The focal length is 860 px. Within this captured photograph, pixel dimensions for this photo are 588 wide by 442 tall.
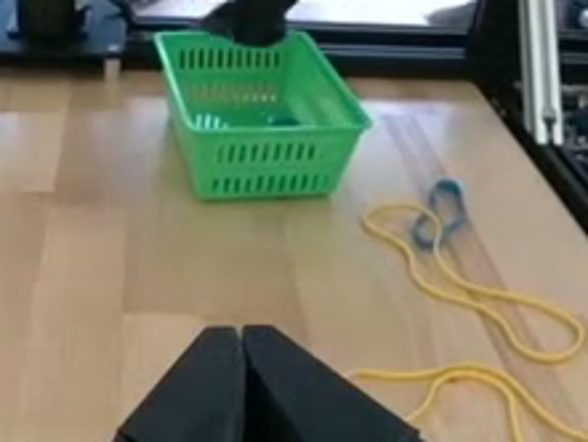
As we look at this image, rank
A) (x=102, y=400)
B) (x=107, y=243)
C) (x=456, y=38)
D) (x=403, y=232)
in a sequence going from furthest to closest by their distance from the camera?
(x=456, y=38), (x=403, y=232), (x=107, y=243), (x=102, y=400)

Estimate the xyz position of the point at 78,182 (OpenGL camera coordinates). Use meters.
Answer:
(-0.141, 0.025, -0.546)

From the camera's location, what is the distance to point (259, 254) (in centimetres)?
50.6

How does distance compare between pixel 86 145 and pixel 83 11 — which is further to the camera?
pixel 83 11

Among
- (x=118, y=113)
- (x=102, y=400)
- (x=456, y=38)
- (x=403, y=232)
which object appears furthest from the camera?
(x=456, y=38)

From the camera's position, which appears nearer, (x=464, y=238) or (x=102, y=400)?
(x=102, y=400)

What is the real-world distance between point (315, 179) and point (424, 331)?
0.431 feet

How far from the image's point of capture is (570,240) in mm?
560

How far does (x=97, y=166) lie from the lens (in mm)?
564

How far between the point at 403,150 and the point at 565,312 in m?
0.185

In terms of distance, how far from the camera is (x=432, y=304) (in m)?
0.488

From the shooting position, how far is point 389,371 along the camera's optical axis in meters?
0.436

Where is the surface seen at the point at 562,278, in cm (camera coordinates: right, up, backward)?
(15.1, -3.3, -52.5)

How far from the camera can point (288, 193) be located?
1.815ft

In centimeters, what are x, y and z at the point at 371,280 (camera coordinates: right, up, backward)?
(4.1, -3.4, -50.0)

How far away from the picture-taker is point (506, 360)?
1.504 ft

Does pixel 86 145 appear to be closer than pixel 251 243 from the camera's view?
No

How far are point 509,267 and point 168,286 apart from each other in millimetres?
201

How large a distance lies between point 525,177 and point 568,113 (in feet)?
0.640

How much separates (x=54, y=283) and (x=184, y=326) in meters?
0.078

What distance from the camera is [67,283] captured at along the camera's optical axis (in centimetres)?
46.1

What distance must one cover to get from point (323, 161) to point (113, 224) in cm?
13.6

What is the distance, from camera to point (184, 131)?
524 mm
